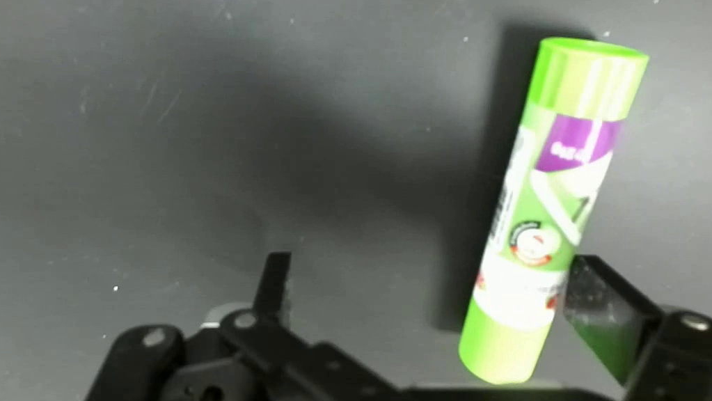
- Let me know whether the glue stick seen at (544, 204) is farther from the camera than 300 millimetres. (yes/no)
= No.
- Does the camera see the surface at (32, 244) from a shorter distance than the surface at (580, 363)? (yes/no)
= Yes.
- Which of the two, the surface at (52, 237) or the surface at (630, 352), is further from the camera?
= surface at (52, 237)
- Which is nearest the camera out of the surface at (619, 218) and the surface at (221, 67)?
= surface at (221, 67)
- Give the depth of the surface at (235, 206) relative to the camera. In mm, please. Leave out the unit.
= 163
